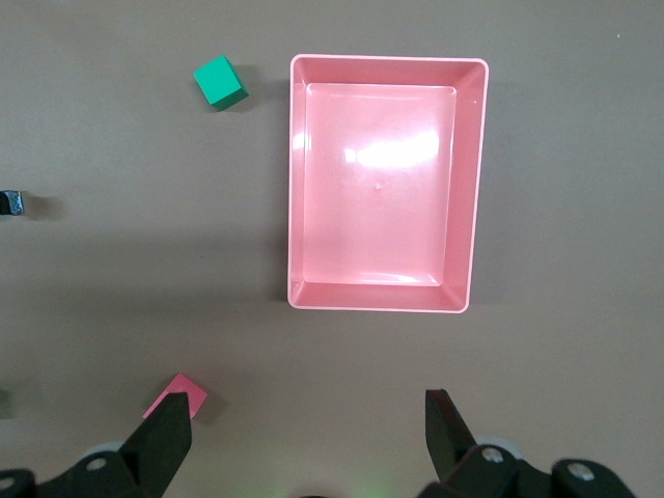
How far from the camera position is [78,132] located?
60.3cm

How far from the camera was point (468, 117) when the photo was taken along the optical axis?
0.535 metres

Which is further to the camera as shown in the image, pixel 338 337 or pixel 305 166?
pixel 338 337

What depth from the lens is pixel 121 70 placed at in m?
0.586

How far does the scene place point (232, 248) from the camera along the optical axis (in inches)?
24.78

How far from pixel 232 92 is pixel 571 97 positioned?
0.482 metres

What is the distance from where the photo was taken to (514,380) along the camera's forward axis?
65.6cm

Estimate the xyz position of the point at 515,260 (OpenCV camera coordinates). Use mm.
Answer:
(280, 16, 621)

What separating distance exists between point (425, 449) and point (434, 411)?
631 mm

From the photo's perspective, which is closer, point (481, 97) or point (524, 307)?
point (481, 97)

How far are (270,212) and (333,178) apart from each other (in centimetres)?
10.9

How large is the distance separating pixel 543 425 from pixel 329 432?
0.360m

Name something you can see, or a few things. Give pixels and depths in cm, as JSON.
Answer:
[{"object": "tray", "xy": [302, 186], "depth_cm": 59.4}]

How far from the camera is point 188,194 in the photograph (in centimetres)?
61.6

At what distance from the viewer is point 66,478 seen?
0.100 meters

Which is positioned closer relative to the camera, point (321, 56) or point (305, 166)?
point (321, 56)

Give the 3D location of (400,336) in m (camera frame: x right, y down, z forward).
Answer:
(0.107, 0.139, 0.648)

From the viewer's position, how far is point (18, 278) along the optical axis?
2.122 ft
